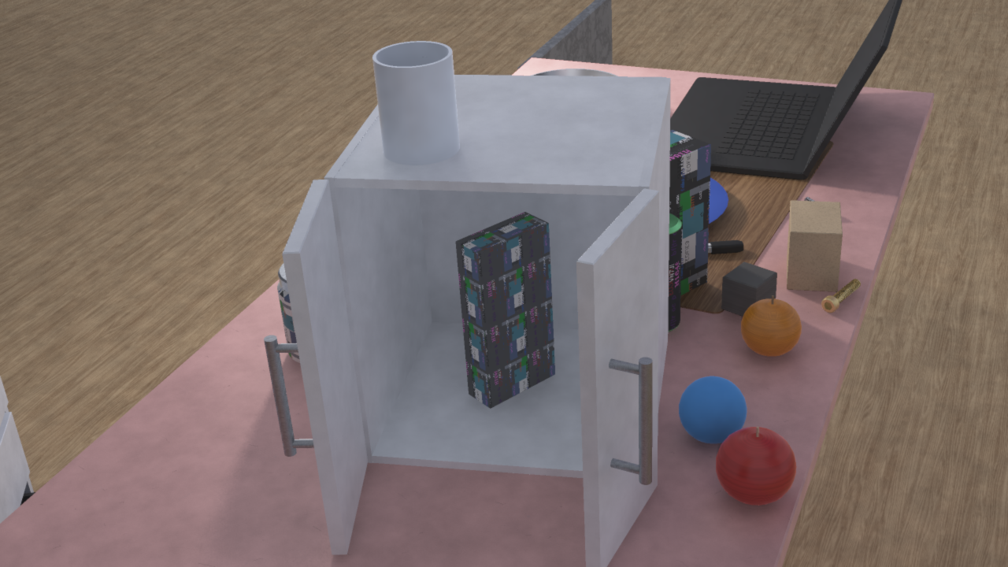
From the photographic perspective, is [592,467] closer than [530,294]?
Yes

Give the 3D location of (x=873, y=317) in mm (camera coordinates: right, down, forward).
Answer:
(882, 82, 2938)

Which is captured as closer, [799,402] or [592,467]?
[592,467]

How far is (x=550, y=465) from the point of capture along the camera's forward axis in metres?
1.198

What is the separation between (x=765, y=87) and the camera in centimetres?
202.3

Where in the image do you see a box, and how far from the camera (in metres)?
[814,246], 1.445 metres

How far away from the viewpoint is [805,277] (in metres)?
1.467

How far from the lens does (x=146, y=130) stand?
425.8 cm

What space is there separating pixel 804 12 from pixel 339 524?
430.4 centimetres

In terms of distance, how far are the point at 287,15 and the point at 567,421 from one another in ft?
14.426

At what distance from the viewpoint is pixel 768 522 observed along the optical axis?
44.17 inches

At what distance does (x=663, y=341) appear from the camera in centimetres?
131.5

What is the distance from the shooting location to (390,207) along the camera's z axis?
1256 mm

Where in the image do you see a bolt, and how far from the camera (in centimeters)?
(839, 296), 143.3 centimeters

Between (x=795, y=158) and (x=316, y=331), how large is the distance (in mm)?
978

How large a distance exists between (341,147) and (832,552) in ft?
7.562

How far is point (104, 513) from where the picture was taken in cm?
118.7

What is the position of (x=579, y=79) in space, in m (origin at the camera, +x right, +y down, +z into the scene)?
(0.077, -0.209, 1.257)

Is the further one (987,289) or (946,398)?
(987,289)
